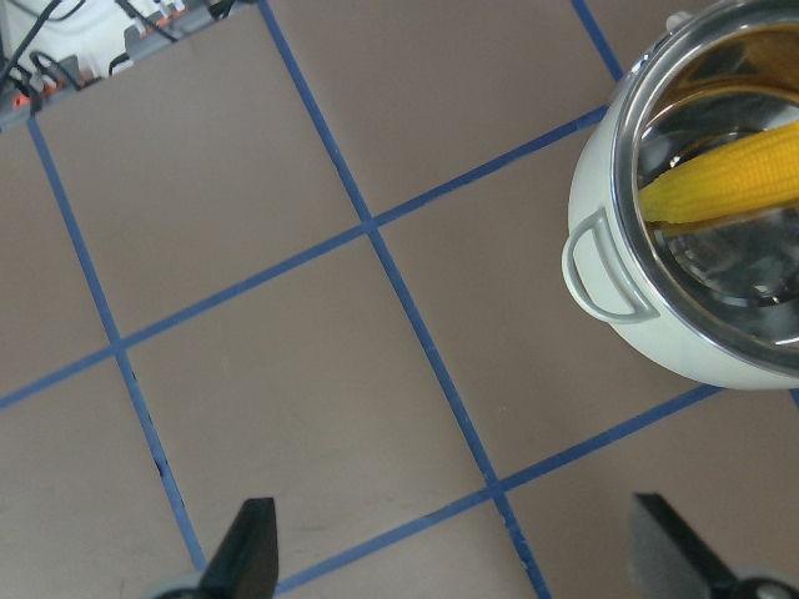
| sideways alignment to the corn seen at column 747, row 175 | right by 20.8 centimetres |
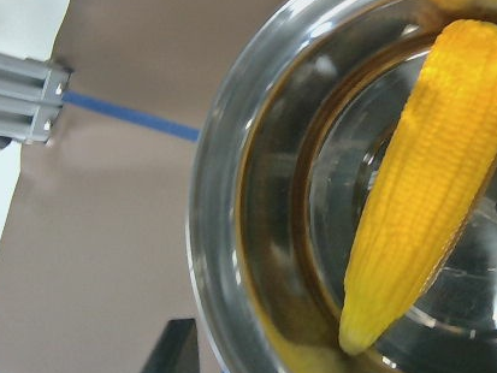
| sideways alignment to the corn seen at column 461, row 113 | right by 5.4 centimetres |
